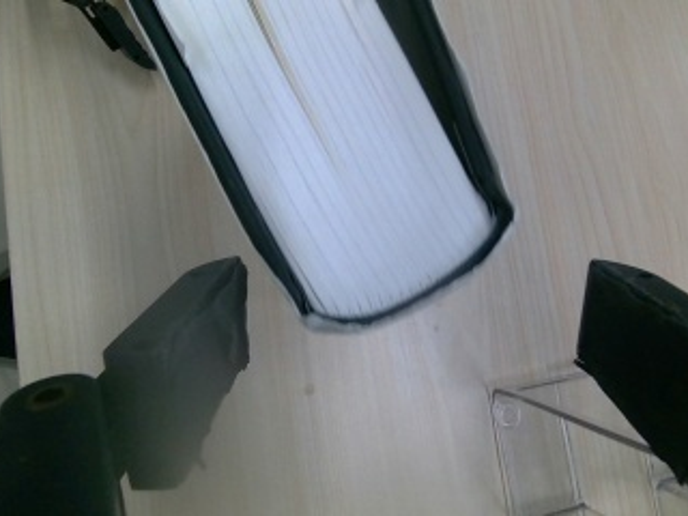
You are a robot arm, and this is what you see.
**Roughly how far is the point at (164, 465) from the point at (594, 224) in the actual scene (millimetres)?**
~313 mm

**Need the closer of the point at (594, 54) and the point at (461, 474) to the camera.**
the point at (461, 474)

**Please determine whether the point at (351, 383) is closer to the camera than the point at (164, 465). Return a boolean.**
false

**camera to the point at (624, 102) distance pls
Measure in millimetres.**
~323 mm

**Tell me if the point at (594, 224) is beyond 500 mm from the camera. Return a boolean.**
false

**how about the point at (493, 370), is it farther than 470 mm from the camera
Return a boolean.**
false

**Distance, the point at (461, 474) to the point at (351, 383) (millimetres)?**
~87 mm

